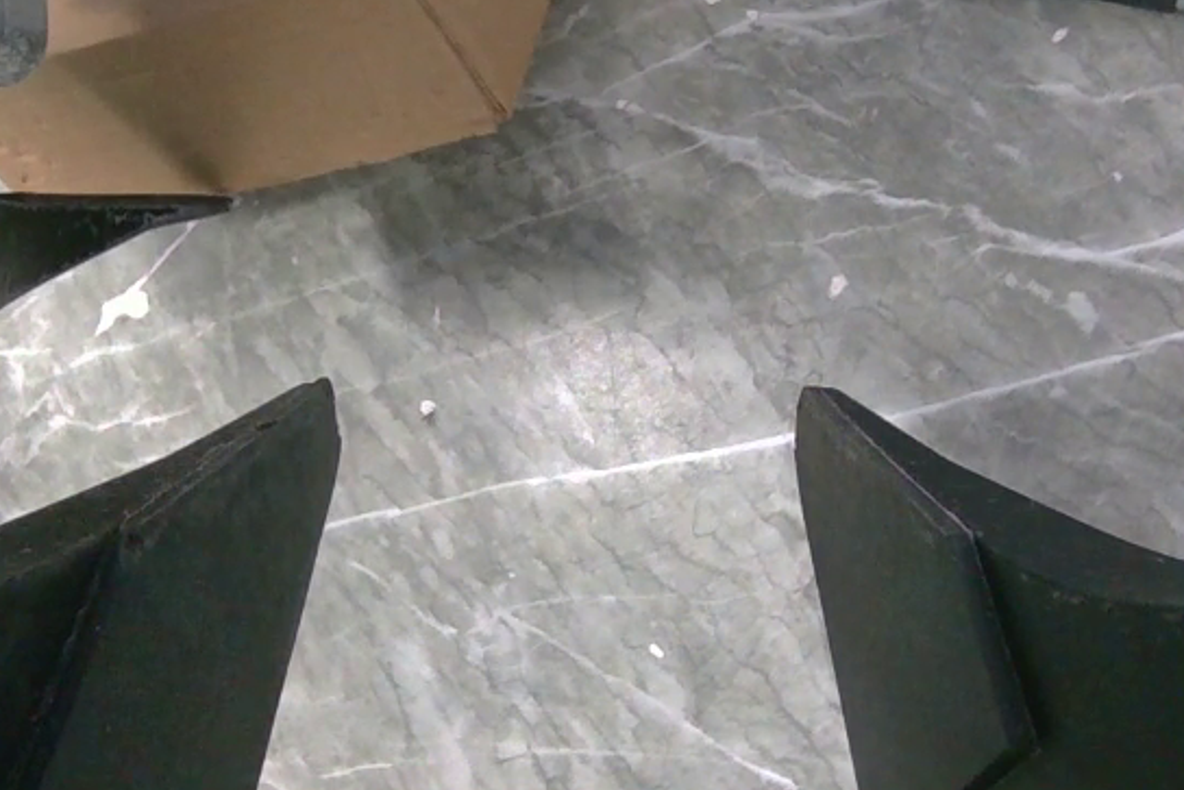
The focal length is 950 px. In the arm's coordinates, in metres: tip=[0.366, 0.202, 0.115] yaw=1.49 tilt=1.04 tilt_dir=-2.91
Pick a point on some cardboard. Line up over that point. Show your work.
Cardboard: pixel (294, 18)
Going straight down, the gripper lands at: (775, 397)
Gap right in the image ≈ -0.083 m
Gap up in the image ≈ 0.087 m
Image right, in the arm's axes = (cos(yaw), sin(yaw)) = (cos(1.49), sin(1.49)) = (0.081, 0.997)
Image up, in the arm's axes = (-sin(yaw), cos(yaw)) = (-0.997, 0.081)
Move = gap right * image right + gap up * image up = -0.083 * (0.081, 0.997) + 0.087 * (-0.997, 0.081) = (-0.093, -0.076) m
New position = tip + move = (0.366, 0.202) + (-0.093, -0.076) = (0.273, 0.126) m
Length of the move = sqrt((-0.093)^2 + (-0.076)^2) = 0.120 m
Lined up before the move (within 0.02 m)? 0.120 >= 0.02, so no
